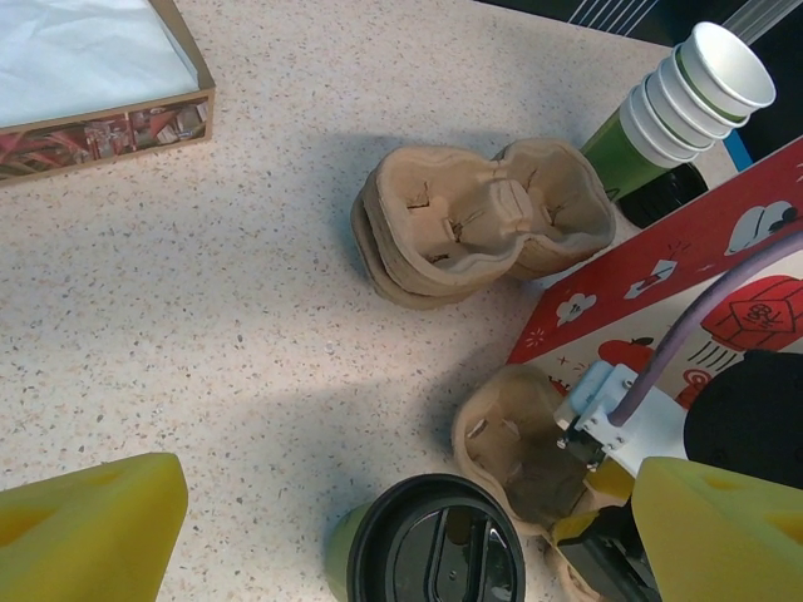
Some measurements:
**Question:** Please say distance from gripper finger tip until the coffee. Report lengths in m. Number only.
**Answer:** 0.148

